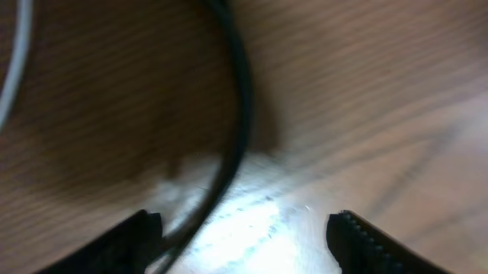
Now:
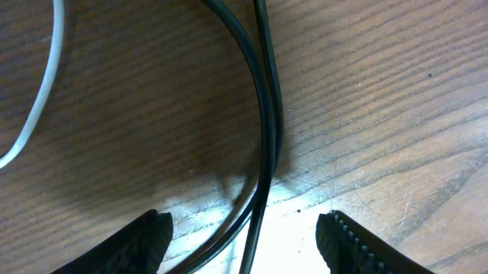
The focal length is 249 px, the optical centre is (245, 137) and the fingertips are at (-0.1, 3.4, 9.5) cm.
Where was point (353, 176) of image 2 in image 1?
[321, 166]
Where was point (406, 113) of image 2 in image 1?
[369, 106]
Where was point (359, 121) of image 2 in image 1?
[327, 113]
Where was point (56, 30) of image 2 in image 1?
[20, 38]
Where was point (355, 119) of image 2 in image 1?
[324, 112]
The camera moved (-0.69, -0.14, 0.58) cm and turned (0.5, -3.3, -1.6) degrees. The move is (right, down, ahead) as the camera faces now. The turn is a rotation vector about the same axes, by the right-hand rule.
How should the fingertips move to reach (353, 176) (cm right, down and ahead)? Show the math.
Match in image 1: (321, 166)
Lens distortion: small
With the camera's turn undone = (321, 166) rotated by (-0.5, 3.3, 1.6) degrees = (336, 171)
Parallax in x = 336 - 353 = -17 px
Pixels from centre = 336 - 245 = 91 px
Depth = (focal length * move right - pixels from centre * move ahead) / parallax = (249 * (-0.69) - 91 * 0.58) / (-17) = (-171.81 - 52.78) / (-17) = -224.59 / (-17) = 13.2 cm
Right of the camera = (x - centre x) * depth / focal length = (353 - 245) * 13.2 / 249 = 5.7 cm
Down from the camera = (y - centre y) * depth / focal length = (176 - 137) * 13.2 / 249 = 2.1 cm
Offset = (right, down, depth) - fingertips = (5.7, 2.1, 13.2) - (-0.1, 3.4, 9.5) = (5.8, -1.3, 3.7) cm
Between the fingers? no
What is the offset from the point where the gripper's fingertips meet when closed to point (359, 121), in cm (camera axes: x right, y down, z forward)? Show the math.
Match in image 1: (327, 113)
Lens distortion: small, but the point shifts too little to triangulate reliably
Estimated depth ~ 11.7 cm
Right of the camera = (x - centre x) * depth / focal length = (359 - 245) * 11.7 / 249 = 5.4 cm
Down from the camera = (y - centre y) * depth / focal length = (121 - 137) * 11.7 / 249 = -0.8 cm
Offset = (right, down, depth) - fingertips = (5.4, -0.8, 11.7) - (-0.1, 3.4, 9.5) = (5.5, -4.2, 2.2) cm
Between the fingers? no
